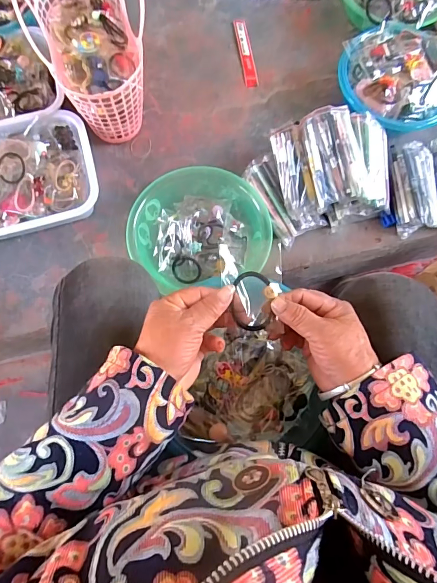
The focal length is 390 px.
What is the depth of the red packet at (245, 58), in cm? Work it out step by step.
Edge pixels: (239, 19), (253, 87)
True size ≈ 14.8 cm
Size in the image = √((253 − 239)² + (87 − 19)²) = 69 px
Depth = focal length × true size ÷ size in the image = 390 × 14.8 ÷ 69 = 83.7 cm
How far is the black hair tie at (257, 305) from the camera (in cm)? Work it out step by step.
Edge pixels: (255, 271), (255, 331)
True size ≈ 5.8 cm
Size in the image = 331 − 271 = 60 px
Depth = focal length × true size ÷ size in the image = 390 × 5.8 ÷ 60 = 37.7 cm
